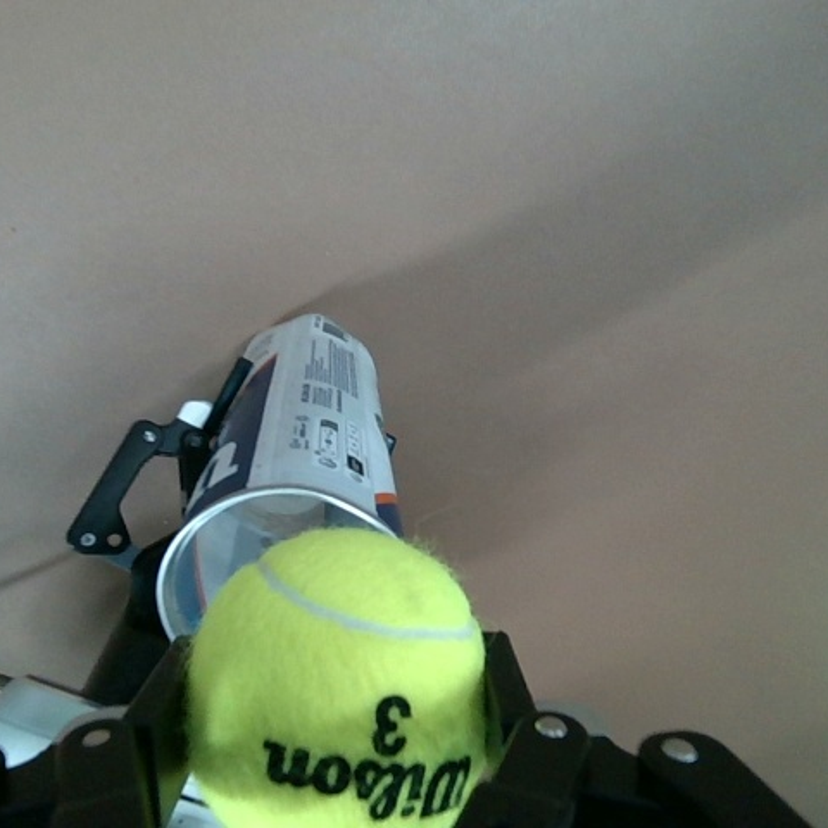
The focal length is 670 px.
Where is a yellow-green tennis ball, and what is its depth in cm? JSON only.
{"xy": [337, 716], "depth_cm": 11.4}
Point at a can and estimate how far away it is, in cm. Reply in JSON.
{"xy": [299, 461], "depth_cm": 19.7}
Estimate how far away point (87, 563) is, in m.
0.420
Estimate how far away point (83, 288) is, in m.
0.356
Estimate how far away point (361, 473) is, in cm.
20.7
